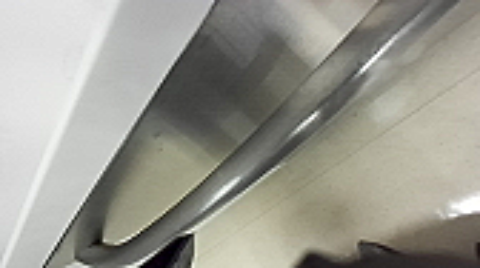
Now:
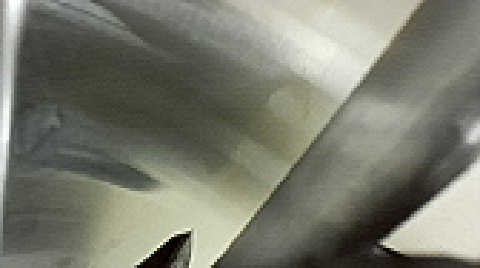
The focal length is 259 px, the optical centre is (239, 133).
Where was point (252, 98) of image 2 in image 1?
[300, 76]
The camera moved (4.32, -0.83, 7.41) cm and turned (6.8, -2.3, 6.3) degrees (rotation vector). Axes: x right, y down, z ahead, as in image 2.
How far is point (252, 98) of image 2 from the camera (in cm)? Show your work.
In image 1: (300, 76)
Lens distortion: small
Without the rotation = (300, 76) rotated by (-6.8, 2.3, -6.3) degrees = (305, 100)
Disparity in x = 305 - 252 = 53 px
Pixels from centre = 305 - 239 = 66 px
Depth = (focal length * move right - pixels from centre * move ahead) / disparity = (259 * 4.32 - 66 * 7.41) / 53 = (1118.88 - 489.06) / 53 = 629.82 / 53 = 11.9 cm
